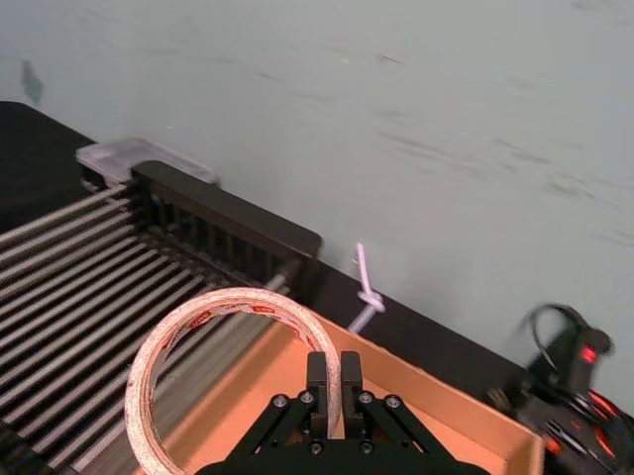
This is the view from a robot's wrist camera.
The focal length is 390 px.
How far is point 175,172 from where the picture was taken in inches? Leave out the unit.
15.2
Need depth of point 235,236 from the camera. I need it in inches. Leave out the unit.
13.7
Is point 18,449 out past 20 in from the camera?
no
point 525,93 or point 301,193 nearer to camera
point 525,93
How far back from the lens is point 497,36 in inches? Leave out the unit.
10.2
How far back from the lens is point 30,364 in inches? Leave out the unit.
11.3
